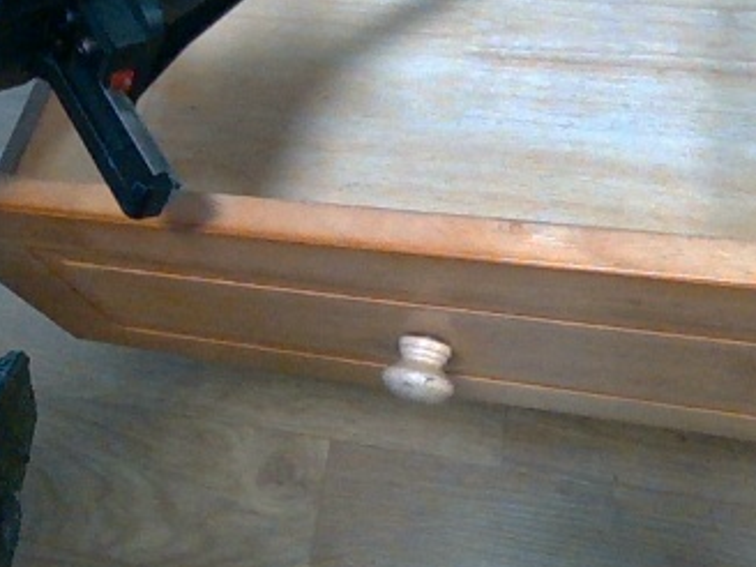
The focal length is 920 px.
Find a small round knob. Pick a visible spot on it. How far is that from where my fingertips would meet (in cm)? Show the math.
Where the fingertips would meet: at (388, 376), depth ≈ 10.0 cm
Small round knob: at (420, 363), depth ≈ 31.3 cm
Forward = object depth − fingertip depth = 31.3 − 10.0 = 21.3 cm
Right of the fingertips ≈ 2.7 cm
Down from the fingertips ≈ 4.3 cm
Total distance = √(forward² + right² + down²) = √(21.3² + 2.7² + 4.3²) = 21.9 cm
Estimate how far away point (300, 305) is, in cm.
31.9
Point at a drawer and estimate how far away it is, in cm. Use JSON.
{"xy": [616, 310], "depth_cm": 26.4}
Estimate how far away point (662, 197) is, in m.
0.359
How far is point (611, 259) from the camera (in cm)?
24.4
